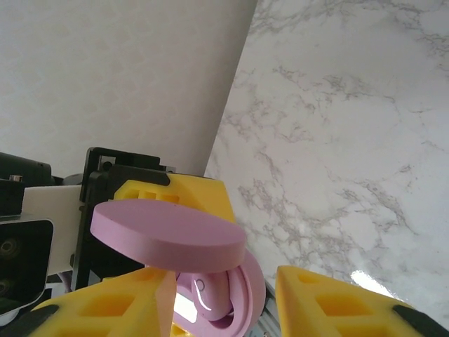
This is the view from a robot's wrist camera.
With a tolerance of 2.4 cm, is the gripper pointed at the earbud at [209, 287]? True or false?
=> True
